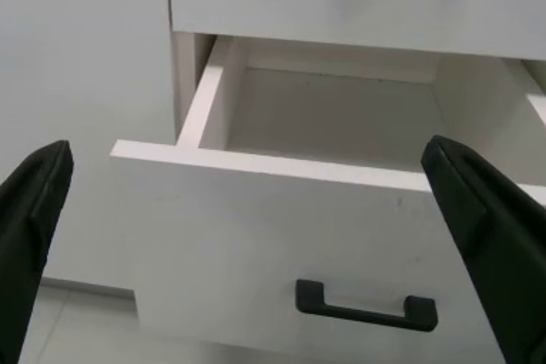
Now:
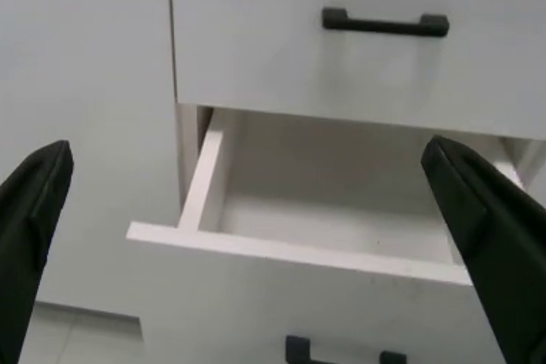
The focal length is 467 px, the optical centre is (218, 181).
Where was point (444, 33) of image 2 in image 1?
out of view
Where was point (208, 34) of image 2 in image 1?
out of view
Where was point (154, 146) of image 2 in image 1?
[148, 84]
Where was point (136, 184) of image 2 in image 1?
[128, 132]
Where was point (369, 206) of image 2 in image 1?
[384, 159]
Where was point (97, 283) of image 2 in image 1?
[89, 250]
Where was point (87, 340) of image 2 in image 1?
[80, 317]
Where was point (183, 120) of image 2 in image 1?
[179, 51]
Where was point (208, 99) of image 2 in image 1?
[208, 27]
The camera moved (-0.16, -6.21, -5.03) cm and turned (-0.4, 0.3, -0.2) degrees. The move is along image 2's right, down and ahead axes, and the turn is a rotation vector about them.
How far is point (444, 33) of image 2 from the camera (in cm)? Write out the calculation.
In image 1: out of view, so can't triangulate
Estimated depth ≈ 37.8 cm
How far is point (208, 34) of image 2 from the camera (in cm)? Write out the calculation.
In image 1: out of view, so can't triangulate
Estimated depth ≈ 42.6 cm
